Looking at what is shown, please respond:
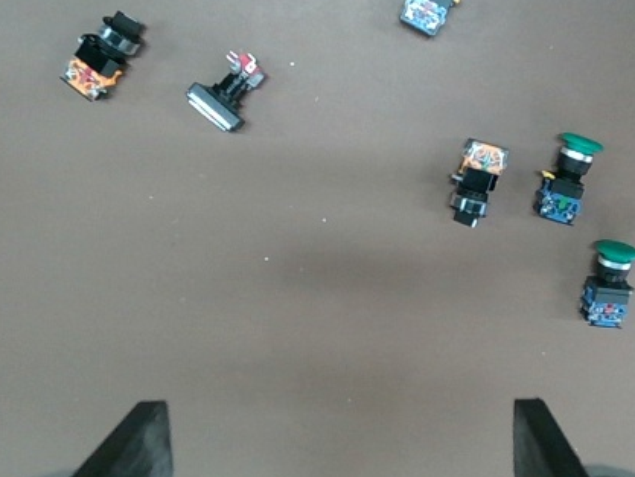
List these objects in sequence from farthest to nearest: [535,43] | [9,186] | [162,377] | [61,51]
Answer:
[162,377]
[9,186]
[61,51]
[535,43]

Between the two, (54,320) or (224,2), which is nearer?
(224,2)

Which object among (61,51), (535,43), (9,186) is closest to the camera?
(535,43)

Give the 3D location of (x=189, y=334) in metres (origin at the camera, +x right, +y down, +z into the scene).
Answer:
(-0.125, 0.094, 0.604)

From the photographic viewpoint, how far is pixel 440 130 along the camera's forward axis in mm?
525

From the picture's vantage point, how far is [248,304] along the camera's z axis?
1.934 ft

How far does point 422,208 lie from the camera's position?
547 mm

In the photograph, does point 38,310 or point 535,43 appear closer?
point 535,43

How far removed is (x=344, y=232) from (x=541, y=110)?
0.213 meters

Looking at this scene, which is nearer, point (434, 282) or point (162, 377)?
point (434, 282)

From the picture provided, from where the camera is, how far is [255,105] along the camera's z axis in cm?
53.5

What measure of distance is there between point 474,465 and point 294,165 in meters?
0.366

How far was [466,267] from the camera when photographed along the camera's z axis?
0.559 meters

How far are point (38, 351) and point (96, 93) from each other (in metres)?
0.273

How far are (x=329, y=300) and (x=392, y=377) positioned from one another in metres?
0.103

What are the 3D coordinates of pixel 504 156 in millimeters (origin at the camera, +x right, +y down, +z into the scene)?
(165, -72, 501)

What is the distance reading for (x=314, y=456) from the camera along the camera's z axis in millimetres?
632

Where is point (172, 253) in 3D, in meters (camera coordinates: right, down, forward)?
(-0.137, 0.014, 0.582)

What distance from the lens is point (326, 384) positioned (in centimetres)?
60.7

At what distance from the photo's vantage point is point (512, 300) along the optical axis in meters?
0.564

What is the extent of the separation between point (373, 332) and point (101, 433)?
30.6 cm

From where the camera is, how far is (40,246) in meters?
0.592

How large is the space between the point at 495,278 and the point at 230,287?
257 millimetres
